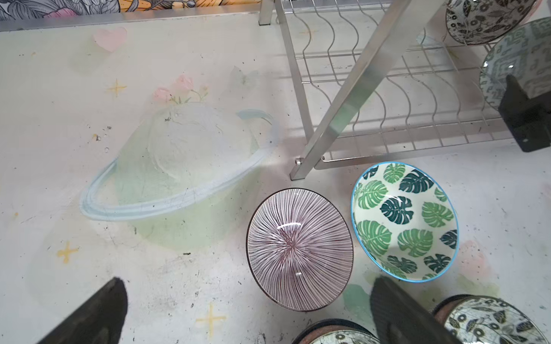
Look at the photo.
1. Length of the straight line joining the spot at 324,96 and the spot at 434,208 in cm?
20.3
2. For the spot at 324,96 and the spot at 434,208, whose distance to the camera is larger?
spot at 324,96
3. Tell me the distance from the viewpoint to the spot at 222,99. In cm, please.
37.5
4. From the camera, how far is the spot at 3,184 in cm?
29.5
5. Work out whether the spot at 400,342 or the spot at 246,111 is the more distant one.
spot at 246,111
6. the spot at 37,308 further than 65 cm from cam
No.
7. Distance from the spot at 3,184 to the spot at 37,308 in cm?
15.5
